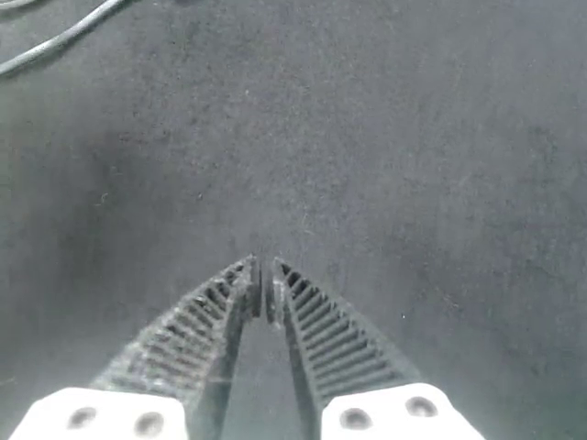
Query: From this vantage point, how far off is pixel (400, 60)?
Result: 24.8 cm
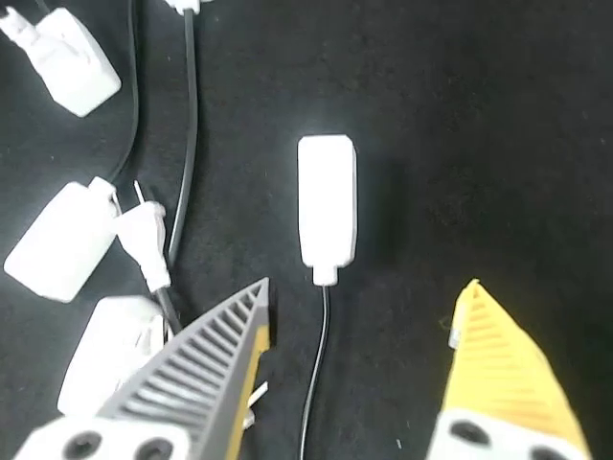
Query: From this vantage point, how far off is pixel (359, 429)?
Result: 17.5 cm
